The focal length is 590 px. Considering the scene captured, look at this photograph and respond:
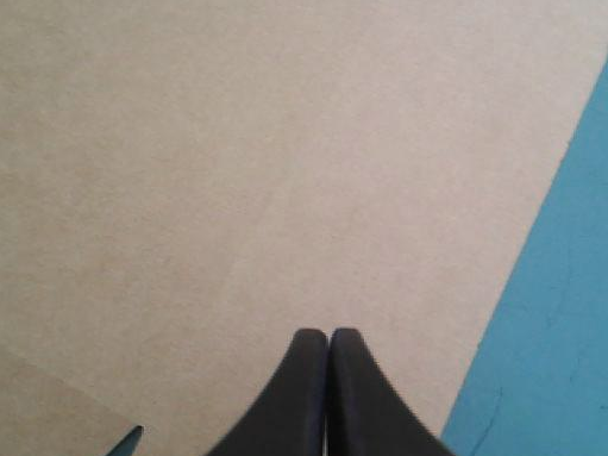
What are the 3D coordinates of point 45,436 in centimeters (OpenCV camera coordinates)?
(-9.3, 7.5, 21.9)

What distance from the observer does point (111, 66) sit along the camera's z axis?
252mm

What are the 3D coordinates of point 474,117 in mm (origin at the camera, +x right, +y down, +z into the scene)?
(73, -48, 251)

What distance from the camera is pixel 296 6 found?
0.260m

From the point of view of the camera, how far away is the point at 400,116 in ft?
0.822

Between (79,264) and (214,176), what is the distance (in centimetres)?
6.3

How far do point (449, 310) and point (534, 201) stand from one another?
2.33 inches

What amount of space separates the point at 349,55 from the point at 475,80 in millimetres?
56

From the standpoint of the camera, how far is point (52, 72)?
251 millimetres

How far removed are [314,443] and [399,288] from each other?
15.9 centimetres

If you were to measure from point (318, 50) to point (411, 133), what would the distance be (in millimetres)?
55

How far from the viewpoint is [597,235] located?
0.241 meters

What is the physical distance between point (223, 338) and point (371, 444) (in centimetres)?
15.6

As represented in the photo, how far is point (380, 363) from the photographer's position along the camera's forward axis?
227mm

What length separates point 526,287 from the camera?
236 mm

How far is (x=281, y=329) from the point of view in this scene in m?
0.229

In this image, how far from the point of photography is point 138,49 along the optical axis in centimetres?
25.4

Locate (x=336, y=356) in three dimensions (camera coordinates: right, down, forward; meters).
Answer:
(0.006, 0.023, 0.105)
